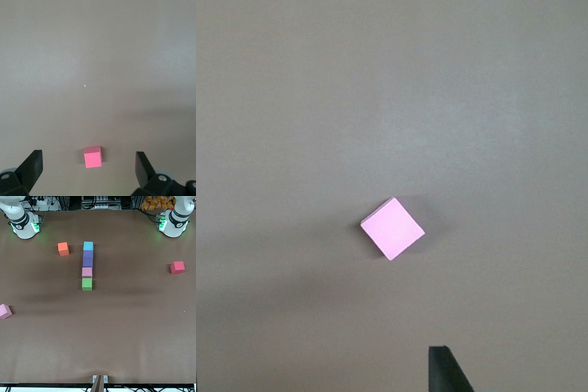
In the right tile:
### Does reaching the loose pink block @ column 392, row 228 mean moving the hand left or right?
right

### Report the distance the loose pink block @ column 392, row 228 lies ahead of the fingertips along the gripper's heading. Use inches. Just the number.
14.3

